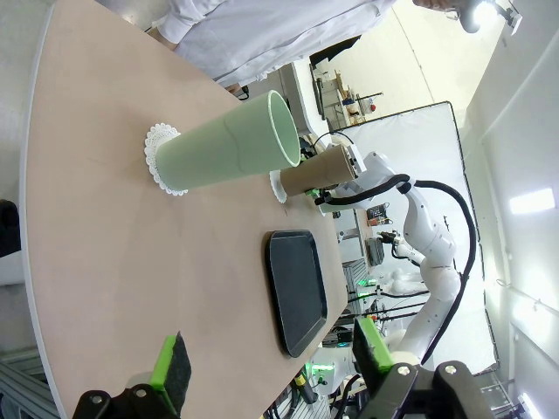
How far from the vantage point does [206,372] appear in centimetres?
36.1

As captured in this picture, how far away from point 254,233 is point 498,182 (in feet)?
12.292

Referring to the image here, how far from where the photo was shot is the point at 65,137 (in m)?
0.244

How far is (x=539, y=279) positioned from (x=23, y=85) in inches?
156.21

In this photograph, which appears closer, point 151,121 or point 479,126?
point 151,121

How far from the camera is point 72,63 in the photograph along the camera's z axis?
25.5 cm

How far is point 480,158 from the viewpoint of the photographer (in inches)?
135.06

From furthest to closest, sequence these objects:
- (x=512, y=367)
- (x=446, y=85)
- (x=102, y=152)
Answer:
(x=446, y=85) → (x=512, y=367) → (x=102, y=152)

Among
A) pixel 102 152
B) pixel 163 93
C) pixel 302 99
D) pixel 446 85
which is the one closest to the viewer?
pixel 102 152

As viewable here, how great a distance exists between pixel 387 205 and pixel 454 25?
12.171ft

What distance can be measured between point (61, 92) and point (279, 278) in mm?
507

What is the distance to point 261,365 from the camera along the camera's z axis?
0.490 m

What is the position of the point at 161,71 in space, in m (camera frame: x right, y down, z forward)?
(-0.162, -0.207, 0.401)

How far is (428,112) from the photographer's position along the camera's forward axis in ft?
10.870

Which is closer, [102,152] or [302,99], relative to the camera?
[102,152]

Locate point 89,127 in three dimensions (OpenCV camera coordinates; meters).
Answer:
(-0.186, -0.088, 0.273)

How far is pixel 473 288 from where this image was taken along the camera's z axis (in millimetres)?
3386

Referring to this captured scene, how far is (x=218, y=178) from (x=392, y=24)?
18.665 ft

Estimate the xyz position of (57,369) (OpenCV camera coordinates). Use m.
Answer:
(-0.172, 0.122, 0.187)

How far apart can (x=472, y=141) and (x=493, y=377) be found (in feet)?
10.524

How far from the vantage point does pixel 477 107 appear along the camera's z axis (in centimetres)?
316.2

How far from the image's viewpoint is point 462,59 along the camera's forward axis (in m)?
4.125

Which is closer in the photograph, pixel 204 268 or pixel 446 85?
pixel 204 268
